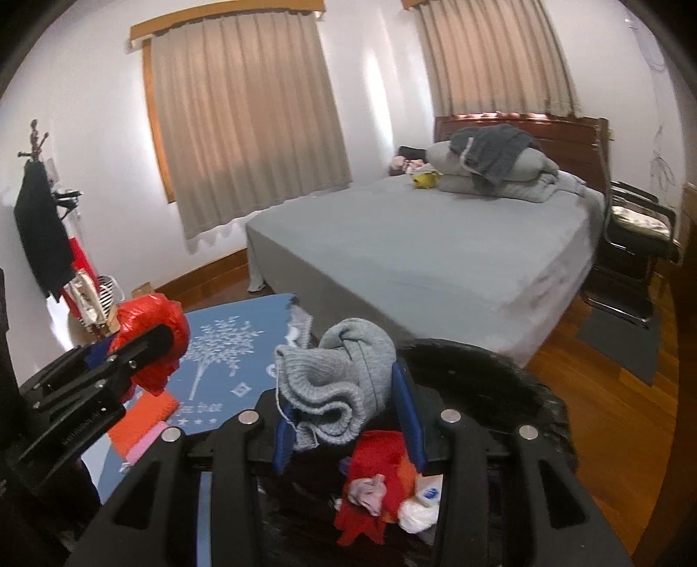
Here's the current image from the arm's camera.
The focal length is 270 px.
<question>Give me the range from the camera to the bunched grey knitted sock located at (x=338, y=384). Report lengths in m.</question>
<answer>Around 0.1 metres</answer>
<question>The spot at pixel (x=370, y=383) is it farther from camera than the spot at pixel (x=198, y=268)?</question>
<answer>Nope</answer>
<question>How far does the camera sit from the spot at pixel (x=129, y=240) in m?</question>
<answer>Around 1.7 metres</answer>
